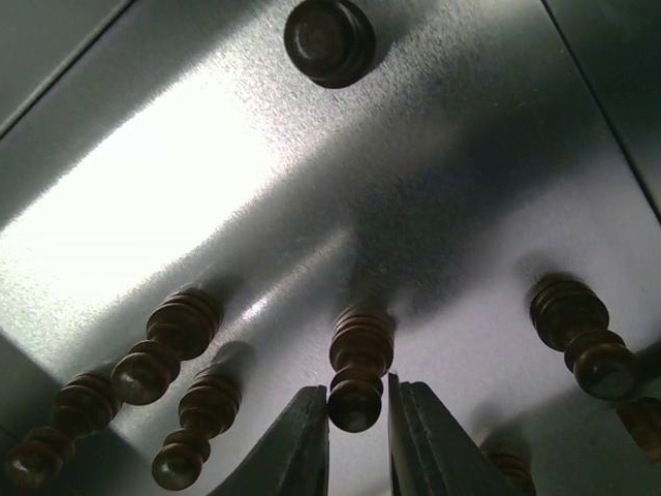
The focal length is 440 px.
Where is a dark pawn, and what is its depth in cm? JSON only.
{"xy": [182, 322], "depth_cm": 10.5}
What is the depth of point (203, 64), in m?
0.094
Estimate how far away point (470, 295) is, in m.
0.108
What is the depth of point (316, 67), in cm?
6.7
